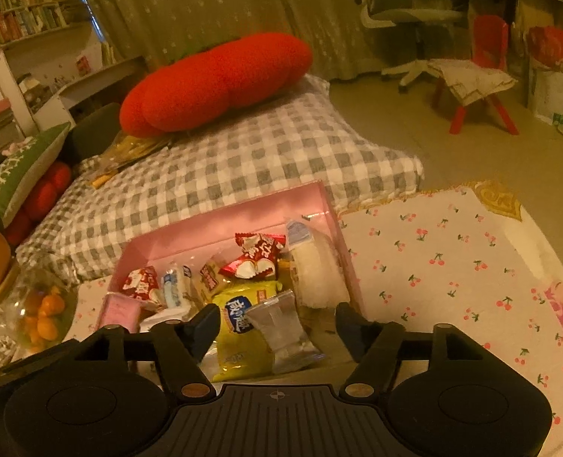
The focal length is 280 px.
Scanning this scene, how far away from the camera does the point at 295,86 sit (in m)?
0.528

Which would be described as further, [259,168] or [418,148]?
[418,148]

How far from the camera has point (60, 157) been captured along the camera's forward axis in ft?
2.091

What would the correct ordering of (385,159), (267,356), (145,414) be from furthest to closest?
(385,159) > (267,356) > (145,414)

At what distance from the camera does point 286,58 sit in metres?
0.387

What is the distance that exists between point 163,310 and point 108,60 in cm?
217.9

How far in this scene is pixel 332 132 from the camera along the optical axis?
33.6cm

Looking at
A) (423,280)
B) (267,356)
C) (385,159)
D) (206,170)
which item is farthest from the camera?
(206,170)

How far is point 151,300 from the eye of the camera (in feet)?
0.866

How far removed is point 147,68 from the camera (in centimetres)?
165.1

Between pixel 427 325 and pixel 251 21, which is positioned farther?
pixel 251 21

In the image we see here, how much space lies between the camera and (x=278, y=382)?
0.507 feet

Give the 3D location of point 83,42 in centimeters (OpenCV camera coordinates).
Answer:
(-151.1, -146.3, 137.5)

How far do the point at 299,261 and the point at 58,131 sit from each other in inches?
31.46

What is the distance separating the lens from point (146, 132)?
16.80 inches

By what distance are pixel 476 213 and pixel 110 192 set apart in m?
0.520

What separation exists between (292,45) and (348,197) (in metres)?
0.292

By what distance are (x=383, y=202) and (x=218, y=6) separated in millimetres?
1823

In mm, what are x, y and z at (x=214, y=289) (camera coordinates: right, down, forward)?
(-61, 54, 243)

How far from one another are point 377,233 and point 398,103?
4.282 ft

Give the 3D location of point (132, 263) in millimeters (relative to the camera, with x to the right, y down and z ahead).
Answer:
(-190, 43, 318)

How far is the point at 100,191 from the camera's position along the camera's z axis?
43.2cm

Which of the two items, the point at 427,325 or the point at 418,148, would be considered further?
the point at 418,148
